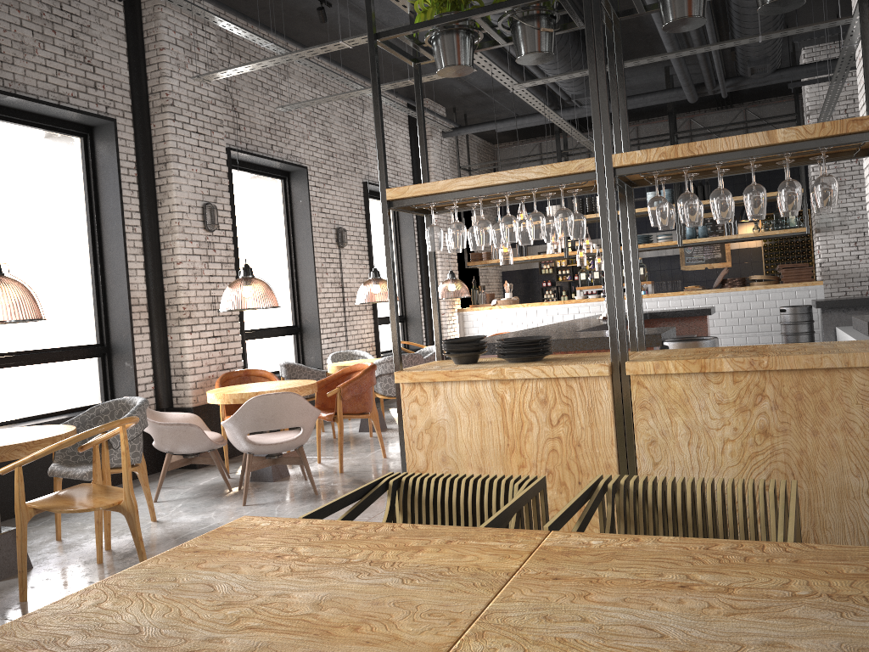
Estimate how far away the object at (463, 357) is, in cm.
424.5
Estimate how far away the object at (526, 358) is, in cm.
408.6
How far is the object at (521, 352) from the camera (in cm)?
408.6
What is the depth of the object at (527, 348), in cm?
408.5
